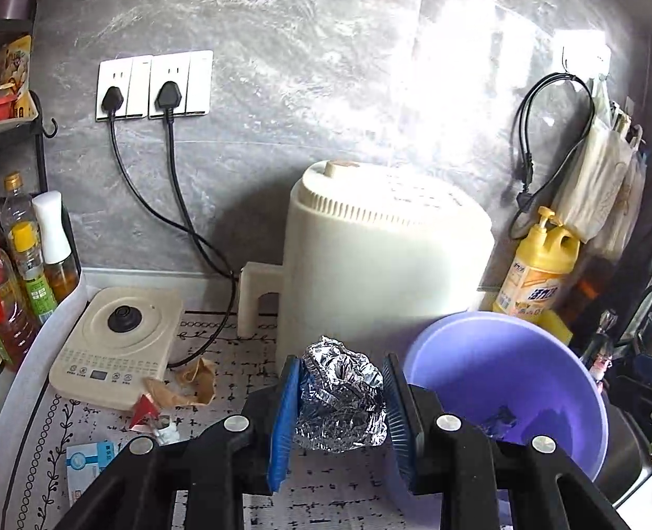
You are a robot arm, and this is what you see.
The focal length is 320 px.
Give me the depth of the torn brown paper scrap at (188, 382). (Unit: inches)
13.9
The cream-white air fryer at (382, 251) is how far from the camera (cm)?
25.1
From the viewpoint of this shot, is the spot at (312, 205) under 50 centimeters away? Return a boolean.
True
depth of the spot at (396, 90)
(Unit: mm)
393
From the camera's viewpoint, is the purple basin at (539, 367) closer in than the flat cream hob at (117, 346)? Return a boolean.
True
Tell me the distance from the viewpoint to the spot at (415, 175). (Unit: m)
0.393
